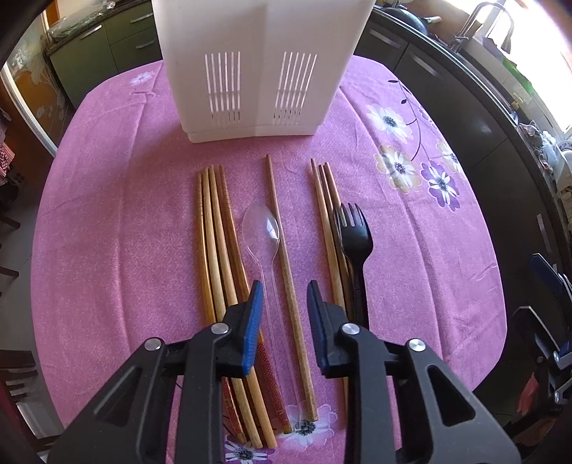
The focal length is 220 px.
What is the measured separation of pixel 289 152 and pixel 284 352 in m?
0.179

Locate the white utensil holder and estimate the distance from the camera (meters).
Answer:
(256, 68), 0.123 meters

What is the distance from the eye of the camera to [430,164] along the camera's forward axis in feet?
0.788

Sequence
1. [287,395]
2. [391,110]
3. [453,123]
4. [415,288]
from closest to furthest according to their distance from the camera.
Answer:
[287,395], [415,288], [391,110], [453,123]

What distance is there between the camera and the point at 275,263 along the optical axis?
0.170 metres

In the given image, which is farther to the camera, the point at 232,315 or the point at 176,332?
the point at 176,332

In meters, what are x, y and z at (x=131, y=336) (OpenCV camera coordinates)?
(-0.125, 0.084, 0.133)

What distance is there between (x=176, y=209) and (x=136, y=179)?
6.2 centimetres

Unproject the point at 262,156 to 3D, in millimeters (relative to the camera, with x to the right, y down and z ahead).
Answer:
(-21, -75, 201)

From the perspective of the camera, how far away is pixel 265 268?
16.8 centimetres

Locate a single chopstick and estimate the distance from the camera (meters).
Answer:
[283,250], 0.174 meters

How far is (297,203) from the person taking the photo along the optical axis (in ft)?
0.623

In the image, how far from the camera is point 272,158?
20.2 cm

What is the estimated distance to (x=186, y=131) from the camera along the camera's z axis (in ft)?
0.568

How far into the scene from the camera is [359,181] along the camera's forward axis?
20.8 centimetres

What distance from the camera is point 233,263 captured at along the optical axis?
6.51 inches

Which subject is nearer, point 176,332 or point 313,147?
point 176,332

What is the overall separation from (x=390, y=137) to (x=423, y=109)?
0.158 metres

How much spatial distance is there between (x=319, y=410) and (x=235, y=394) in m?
0.069
